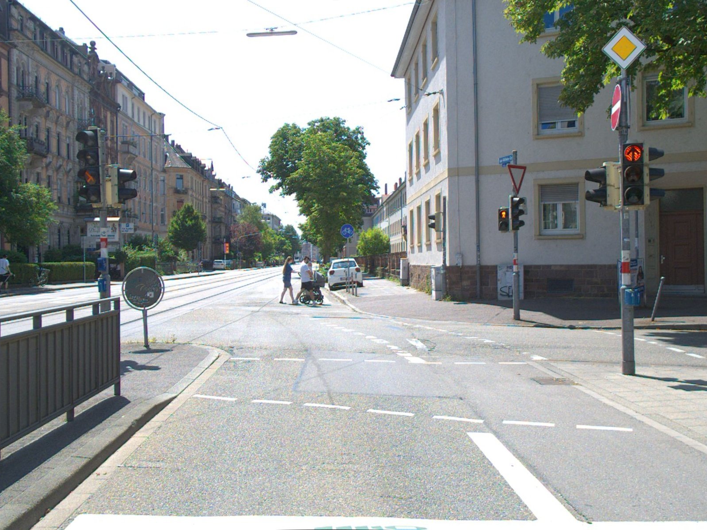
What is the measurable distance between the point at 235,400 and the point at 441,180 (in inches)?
696

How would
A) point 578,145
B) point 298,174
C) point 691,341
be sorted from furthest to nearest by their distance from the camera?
point 298,174, point 578,145, point 691,341

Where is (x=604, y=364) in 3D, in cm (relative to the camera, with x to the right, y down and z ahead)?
(374, 142, 1075)

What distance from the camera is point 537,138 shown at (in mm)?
22503

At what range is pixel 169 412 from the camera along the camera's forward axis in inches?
280

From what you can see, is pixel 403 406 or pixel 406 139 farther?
pixel 406 139

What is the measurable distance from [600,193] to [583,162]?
12.9m

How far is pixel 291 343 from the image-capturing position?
12.7 meters

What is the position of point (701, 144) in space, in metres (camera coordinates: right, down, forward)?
(9.96, -3.30, 20.73)

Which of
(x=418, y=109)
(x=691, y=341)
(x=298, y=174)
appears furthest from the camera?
(x=298, y=174)

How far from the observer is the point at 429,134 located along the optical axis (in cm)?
2722

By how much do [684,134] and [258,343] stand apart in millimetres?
14651

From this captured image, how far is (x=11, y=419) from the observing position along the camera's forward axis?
4.91 meters

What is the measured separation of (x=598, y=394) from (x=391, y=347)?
454 cm

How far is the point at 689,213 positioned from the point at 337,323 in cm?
1168

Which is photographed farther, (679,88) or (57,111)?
(57,111)

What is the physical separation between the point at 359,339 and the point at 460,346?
6.45ft

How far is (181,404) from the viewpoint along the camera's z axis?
24.6ft

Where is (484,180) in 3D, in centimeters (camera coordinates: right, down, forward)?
(420, -260, 2308)

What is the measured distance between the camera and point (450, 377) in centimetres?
972

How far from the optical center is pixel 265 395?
8.26m

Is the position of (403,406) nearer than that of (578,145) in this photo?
Yes

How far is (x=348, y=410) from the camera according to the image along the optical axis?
7.47m
